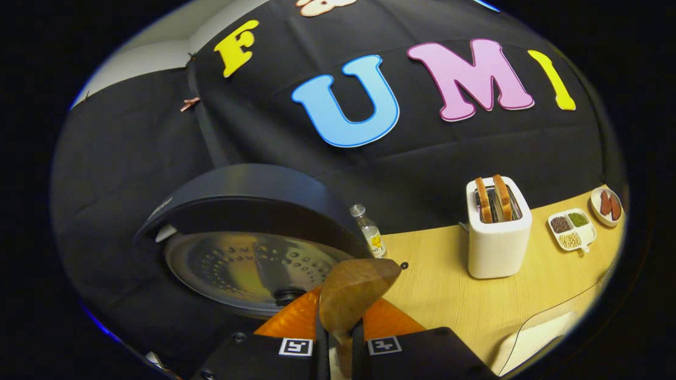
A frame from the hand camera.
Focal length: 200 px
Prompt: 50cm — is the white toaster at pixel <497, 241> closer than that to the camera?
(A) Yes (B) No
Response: A

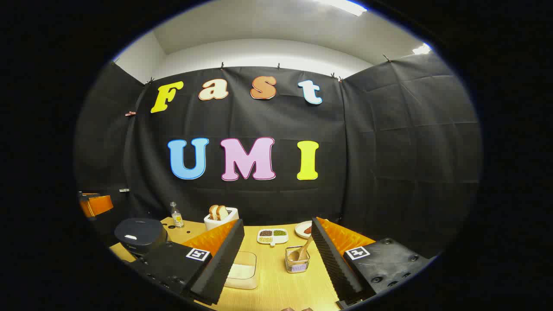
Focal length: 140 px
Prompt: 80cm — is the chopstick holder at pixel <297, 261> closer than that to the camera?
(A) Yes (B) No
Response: A

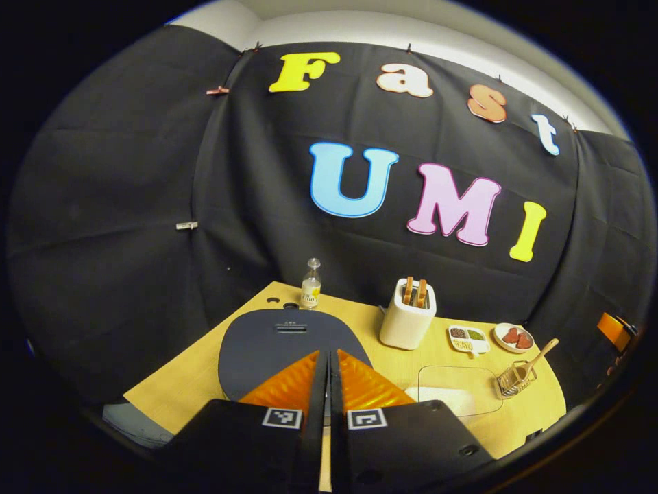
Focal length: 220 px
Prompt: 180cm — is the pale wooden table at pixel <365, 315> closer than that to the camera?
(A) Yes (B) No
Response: A

